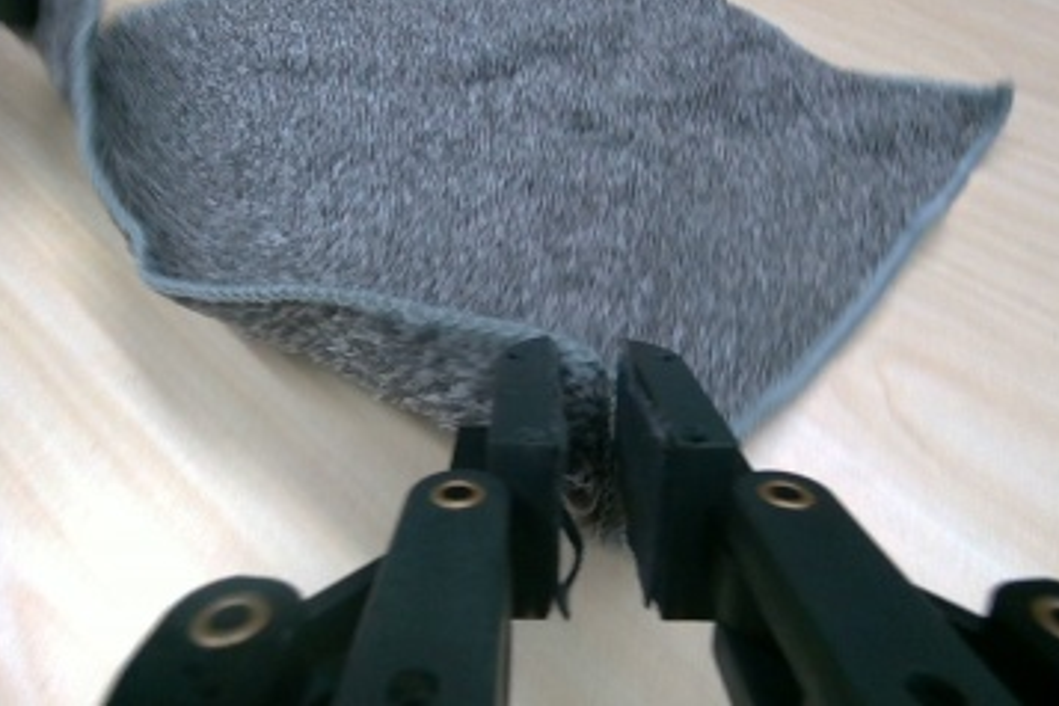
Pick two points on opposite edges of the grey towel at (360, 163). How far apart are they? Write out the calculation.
Physical size: about 27.1 cm
Edge pixels: (52, 67), (859, 319)
Size in pixels = sqrt((859 - 52)^2 + (319 - 67)^2) = 845 px
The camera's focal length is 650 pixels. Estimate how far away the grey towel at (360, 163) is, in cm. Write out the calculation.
Distance from the camera = focal length * physical size / size in pixels = 650 * 27.1 / 845 = 20.8 cm
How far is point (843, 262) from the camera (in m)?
0.206
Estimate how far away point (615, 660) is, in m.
0.144
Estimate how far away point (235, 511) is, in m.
0.163
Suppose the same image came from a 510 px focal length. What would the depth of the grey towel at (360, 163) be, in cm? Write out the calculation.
Distance from the camera = focal length * physical size / size in pixels = 510 * 27.1 / 845 = 16.4 cm
